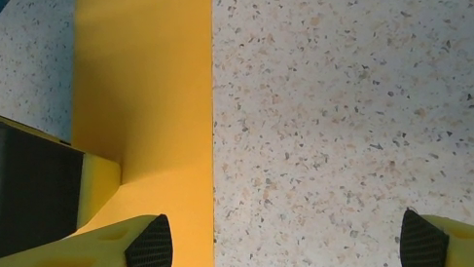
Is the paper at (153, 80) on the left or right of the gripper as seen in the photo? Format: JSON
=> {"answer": "left"}
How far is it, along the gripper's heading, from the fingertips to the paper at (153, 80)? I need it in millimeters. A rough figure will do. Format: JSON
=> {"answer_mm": 133}
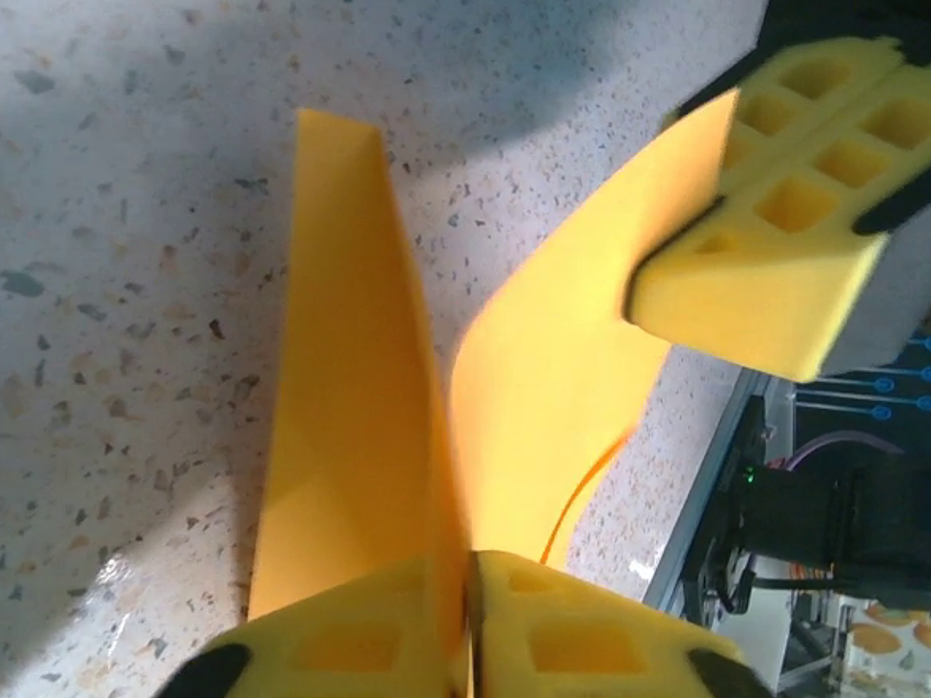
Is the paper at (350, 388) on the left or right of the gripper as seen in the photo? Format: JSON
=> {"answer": "left"}
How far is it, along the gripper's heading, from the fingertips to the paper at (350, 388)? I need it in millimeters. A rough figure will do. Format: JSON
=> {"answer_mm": 41}
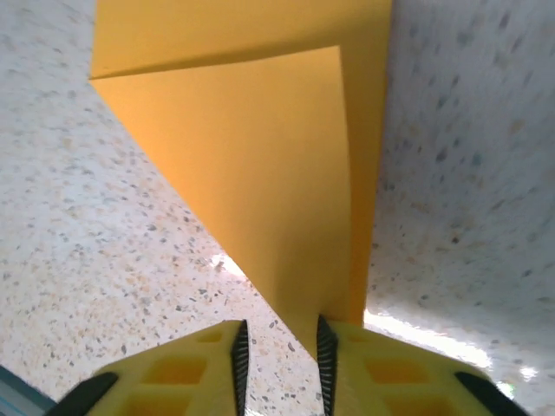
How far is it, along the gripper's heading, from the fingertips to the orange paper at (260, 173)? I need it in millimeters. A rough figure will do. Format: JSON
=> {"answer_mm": 49}
